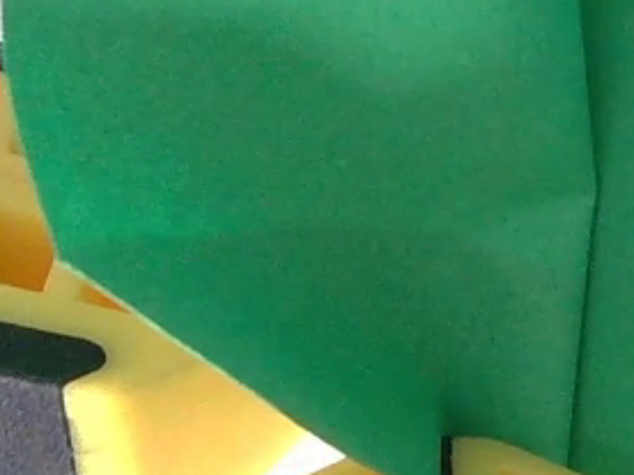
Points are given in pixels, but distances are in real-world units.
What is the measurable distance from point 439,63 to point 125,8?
25 mm

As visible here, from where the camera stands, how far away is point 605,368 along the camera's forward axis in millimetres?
85

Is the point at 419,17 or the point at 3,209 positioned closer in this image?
the point at 419,17

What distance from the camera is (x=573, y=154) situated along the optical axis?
0.079m

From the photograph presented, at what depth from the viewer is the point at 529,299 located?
8.4 centimetres

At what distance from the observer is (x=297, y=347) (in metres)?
0.080

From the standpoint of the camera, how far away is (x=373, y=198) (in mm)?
77

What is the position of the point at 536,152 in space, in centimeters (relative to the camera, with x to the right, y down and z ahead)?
(1.9, -0.7, 7.8)

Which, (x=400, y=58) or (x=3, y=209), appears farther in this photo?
(x=3, y=209)

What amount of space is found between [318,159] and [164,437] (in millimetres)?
32

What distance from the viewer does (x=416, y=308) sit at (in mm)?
82

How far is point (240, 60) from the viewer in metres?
0.070

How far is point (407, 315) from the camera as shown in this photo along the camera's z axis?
0.270 feet

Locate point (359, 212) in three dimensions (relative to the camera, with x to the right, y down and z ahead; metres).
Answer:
(0.004, -0.002, 0.077)

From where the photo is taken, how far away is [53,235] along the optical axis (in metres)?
0.075

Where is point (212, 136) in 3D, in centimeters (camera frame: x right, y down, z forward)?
(-0.8, -0.8, 7.2)

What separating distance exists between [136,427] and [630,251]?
0.155 feet

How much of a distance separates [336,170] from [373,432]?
0.081ft

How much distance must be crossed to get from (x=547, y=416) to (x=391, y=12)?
0.044 meters
